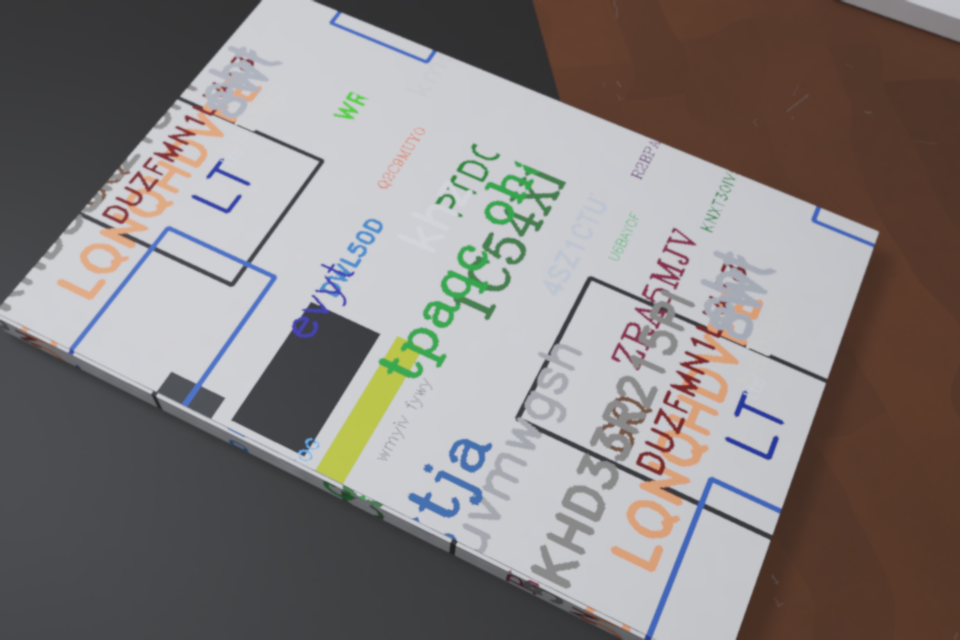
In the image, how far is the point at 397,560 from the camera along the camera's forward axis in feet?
0.978

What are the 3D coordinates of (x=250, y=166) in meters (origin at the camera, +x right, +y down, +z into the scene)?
(-0.078, -0.052, 0.351)

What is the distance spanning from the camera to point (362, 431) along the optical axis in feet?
1.002

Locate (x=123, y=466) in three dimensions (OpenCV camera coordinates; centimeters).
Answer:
(-10.6, 4.4, 30.7)

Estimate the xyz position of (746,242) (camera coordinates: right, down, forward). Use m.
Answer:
(0.090, -0.026, 0.348)

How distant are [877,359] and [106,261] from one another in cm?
25.2

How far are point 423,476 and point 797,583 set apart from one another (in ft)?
0.372

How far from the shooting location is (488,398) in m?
0.313

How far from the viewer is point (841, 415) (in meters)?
0.329

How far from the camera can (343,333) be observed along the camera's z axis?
32.1 centimetres

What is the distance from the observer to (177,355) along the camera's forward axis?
314mm

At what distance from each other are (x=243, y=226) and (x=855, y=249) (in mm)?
205

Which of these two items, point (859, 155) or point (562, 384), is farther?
point (859, 155)

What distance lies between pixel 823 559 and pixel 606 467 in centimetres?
7.0

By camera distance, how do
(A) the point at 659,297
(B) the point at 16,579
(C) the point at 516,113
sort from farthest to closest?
(C) the point at 516,113
(A) the point at 659,297
(B) the point at 16,579

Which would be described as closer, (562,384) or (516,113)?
(562,384)

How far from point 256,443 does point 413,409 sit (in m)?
0.047

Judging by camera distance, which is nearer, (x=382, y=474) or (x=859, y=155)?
(x=382, y=474)

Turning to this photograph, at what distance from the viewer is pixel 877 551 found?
0.308 metres

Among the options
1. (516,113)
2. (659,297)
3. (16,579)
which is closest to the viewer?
(16,579)

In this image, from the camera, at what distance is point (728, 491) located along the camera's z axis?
30.3 centimetres

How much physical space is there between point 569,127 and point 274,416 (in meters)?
0.148

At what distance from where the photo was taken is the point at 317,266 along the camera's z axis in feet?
1.092
